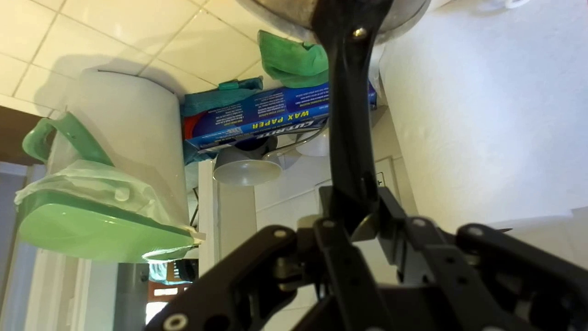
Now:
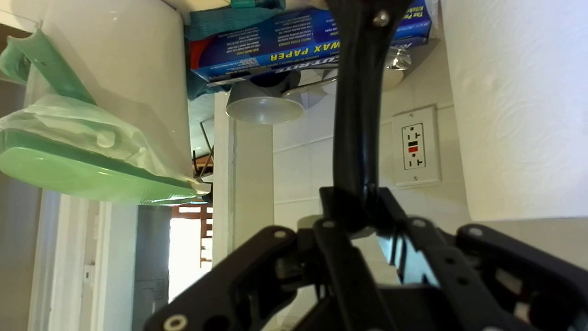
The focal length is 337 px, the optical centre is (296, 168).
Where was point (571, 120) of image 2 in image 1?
[479, 153]
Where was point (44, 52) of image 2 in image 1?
[74, 128]
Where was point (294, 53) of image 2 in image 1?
[271, 121]
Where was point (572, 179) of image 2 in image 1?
[487, 195]
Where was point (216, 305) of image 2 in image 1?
on the gripper
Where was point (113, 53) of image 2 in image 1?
[125, 127]
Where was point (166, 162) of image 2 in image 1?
[170, 212]
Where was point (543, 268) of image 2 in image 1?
on the gripper
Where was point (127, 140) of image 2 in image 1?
[138, 195]
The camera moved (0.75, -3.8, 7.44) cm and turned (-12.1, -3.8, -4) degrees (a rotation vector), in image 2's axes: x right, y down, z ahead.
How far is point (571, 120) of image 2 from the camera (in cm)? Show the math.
Same point in image 1: (479, 153)
Lens distortion: small
Corrected for the turn = (479, 153) rotated by (12.1, 3.8, 4) degrees = (518, 93)
Disparity in x = 518 − 571 = -53 px
Pixels from centre = 518 − 296 = 222 px
Depth = (focal length × move right − pixels from centre × move ahead) / disparity = (337 × 0.75 − 222 × 7.44) / (-53) = (252.75 − 1651.68) / (-53) = -1398.93 / (-53) = 26.4 cm
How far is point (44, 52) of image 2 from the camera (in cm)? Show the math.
Same point in image 1: (74, 128)
Lens distortion: small
Corrected for the turn = (74, 128) rotated by (12.1, 3.8, 4) degrees = (100, 41)
Disparity in x = 100 − 44 = 56 px
Pixels from centre = 100 − 296 = -196 px
Depth = (focal length × move right − pixels from centre × move ahead) / disparity = (337 × 0.75 − (-196) × 7.44) / 56 = (252.75 − (-1458.24)) / 56 = 1710.99 / 56 = 30.6 cm
